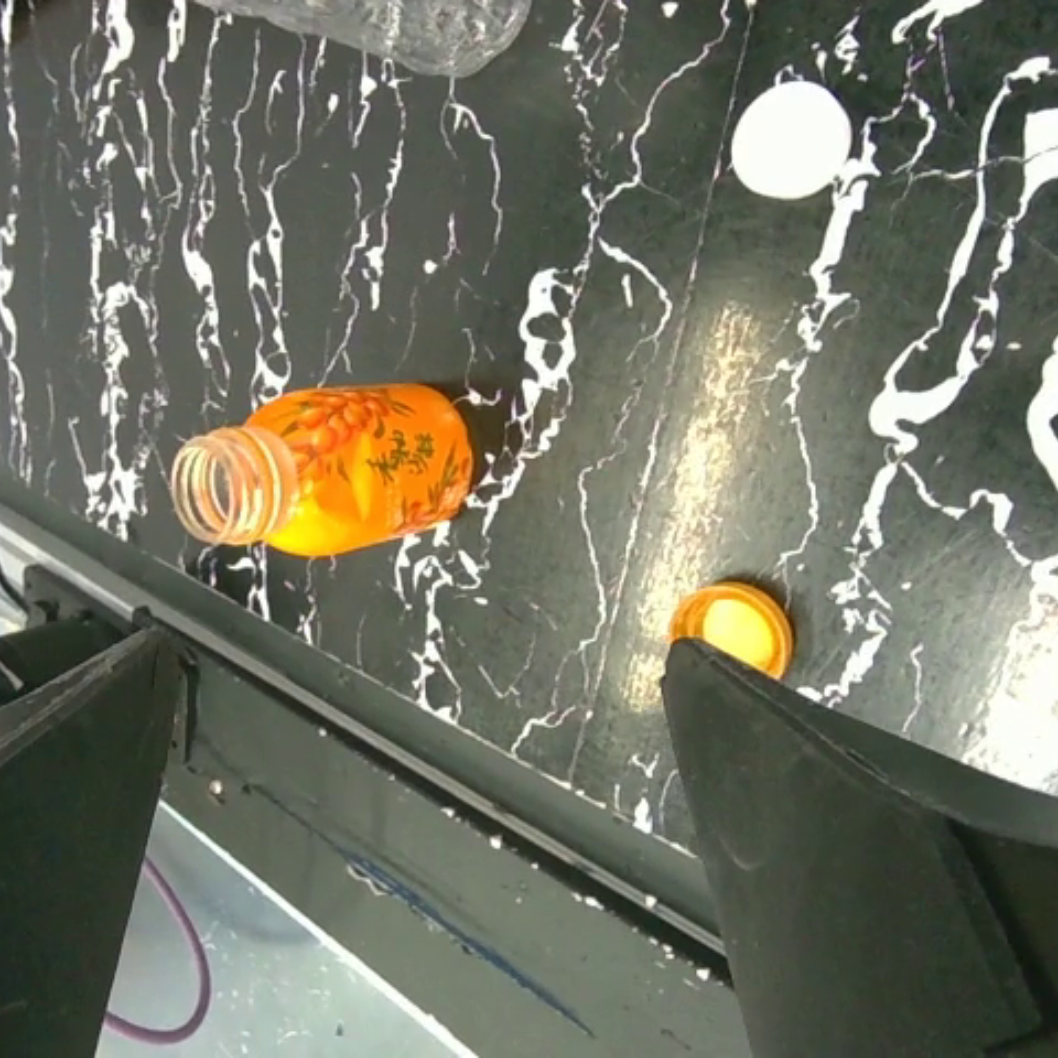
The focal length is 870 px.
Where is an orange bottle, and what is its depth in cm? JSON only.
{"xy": [329, 472], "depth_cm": 30.4}
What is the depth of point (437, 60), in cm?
31.6
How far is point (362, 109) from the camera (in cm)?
36.7
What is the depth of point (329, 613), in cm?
43.8
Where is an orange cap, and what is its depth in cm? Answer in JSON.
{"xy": [730, 616], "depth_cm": 29.4}
